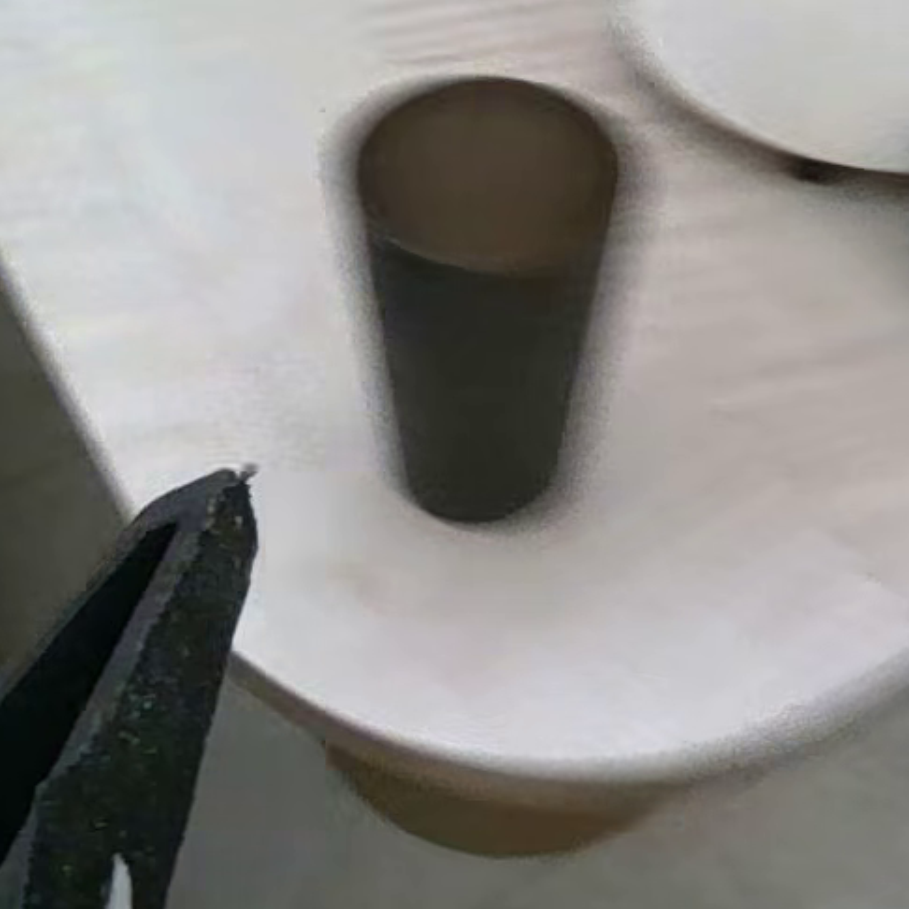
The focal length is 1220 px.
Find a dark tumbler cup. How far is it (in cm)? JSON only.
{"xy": [485, 156], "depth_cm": 33.4}
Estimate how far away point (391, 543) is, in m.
0.392
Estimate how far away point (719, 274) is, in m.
0.481
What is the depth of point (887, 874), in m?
1.055
